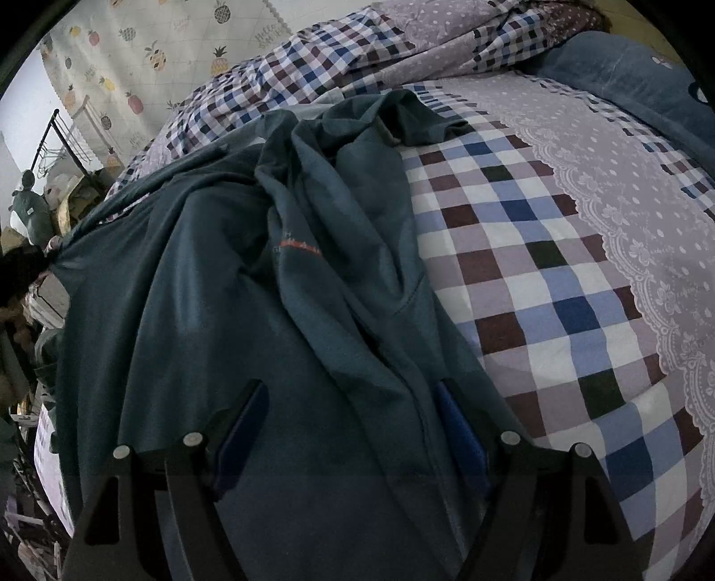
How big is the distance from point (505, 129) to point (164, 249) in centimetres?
35.6

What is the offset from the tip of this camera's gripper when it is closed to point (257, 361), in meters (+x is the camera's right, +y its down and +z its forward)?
(-0.052, -0.009, 0.011)

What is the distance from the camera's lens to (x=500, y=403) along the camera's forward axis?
0.364 ft

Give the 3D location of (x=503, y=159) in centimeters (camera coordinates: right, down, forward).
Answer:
(14.4, -14.5, 20.6)

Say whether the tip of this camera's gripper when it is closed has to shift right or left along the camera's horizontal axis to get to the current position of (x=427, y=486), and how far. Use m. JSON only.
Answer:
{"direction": "right", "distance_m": 0.030}

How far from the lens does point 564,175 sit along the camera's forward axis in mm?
172

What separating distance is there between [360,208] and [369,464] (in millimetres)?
160

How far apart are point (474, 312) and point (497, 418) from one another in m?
0.06

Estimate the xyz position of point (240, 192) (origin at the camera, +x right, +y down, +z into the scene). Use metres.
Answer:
(-0.095, -0.100, 0.203)

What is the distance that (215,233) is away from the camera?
6.65 inches

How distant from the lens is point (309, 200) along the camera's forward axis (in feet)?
0.66

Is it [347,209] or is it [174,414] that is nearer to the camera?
[174,414]

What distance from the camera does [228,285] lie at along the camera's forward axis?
0.513 ft

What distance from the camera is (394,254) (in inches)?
6.85

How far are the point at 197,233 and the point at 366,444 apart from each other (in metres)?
0.17

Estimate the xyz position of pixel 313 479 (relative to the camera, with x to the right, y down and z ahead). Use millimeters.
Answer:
(-18, 77, 109)

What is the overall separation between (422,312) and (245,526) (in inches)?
5.56

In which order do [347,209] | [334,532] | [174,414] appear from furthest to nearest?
[347,209] → [174,414] → [334,532]

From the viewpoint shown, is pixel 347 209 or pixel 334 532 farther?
pixel 347 209

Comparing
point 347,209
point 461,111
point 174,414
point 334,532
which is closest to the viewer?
point 334,532

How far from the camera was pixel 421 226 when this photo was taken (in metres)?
0.20

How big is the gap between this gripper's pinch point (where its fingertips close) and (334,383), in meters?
0.01

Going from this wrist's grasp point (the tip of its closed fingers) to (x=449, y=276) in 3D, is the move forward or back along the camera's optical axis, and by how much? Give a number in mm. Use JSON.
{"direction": "forward", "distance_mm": 35}

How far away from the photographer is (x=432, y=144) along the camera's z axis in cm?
25.7

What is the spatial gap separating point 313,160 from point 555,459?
0.25 m

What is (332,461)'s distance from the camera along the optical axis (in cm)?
11.4
